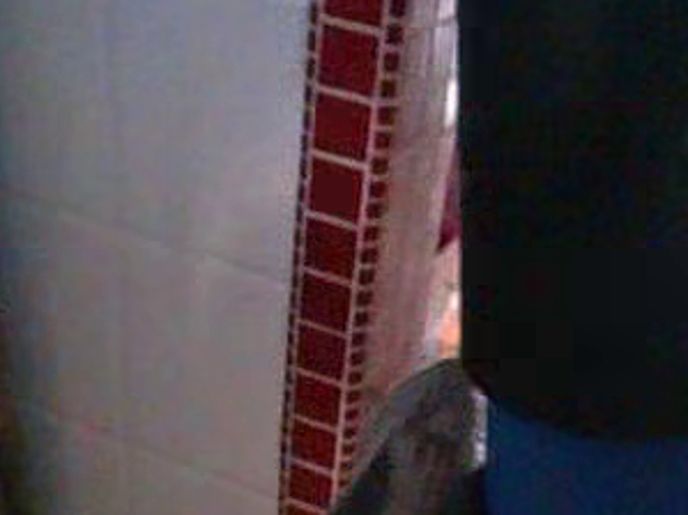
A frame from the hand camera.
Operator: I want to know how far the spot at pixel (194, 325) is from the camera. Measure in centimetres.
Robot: 84.6 centimeters
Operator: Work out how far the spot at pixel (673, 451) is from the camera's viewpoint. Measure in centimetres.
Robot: 5.7 centimeters
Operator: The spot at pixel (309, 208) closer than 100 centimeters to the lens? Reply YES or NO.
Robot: YES
